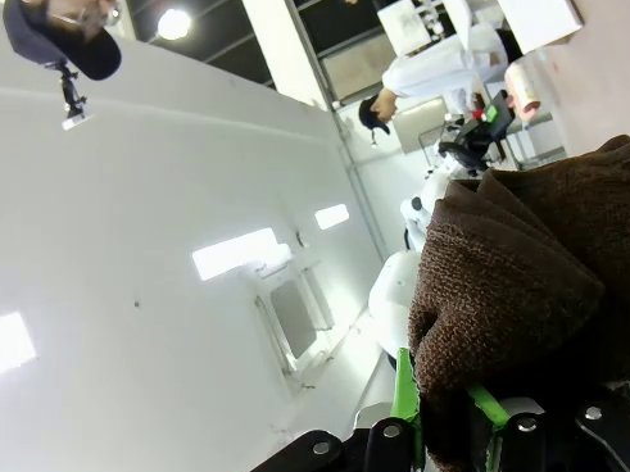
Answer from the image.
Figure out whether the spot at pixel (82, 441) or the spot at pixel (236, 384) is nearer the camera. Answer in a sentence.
Between the spot at pixel (82, 441) and the spot at pixel (236, 384), the nearer to the camera turns out to be the spot at pixel (82, 441).
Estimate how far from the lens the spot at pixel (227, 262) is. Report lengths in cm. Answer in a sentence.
In this image, the depth of the spot at pixel (227, 262) is roughly 294 cm.
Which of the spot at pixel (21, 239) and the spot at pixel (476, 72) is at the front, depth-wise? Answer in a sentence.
Measured from the camera, the closer of the spot at pixel (21, 239) and the spot at pixel (476, 72) is the spot at pixel (21, 239).
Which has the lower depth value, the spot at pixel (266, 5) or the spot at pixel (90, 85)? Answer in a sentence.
Of the spot at pixel (266, 5) and the spot at pixel (90, 85), the lower depth value goes to the spot at pixel (90, 85).
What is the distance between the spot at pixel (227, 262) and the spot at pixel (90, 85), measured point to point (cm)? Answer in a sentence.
The distance from the spot at pixel (227, 262) to the spot at pixel (90, 85) is 137 cm.
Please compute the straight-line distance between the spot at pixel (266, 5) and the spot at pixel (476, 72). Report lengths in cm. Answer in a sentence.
The distance separating the spot at pixel (266, 5) and the spot at pixel (476, 72) is roughly 518 cm.
